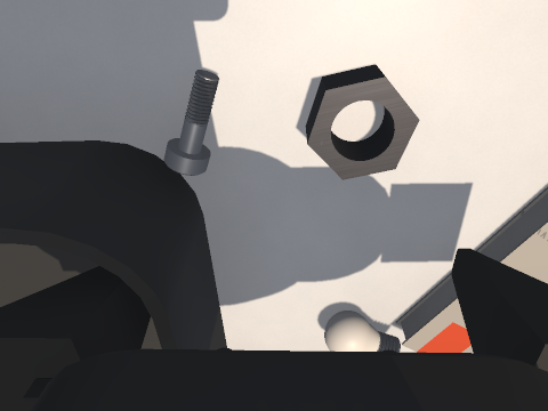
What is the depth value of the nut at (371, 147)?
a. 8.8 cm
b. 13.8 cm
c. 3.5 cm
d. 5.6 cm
b
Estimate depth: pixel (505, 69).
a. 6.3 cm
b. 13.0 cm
b
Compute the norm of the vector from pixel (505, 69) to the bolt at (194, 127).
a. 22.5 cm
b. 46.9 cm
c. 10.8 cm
c
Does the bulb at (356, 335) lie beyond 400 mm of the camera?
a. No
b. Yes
a
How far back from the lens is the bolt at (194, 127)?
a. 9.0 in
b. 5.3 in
b
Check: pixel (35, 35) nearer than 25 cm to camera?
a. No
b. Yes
b
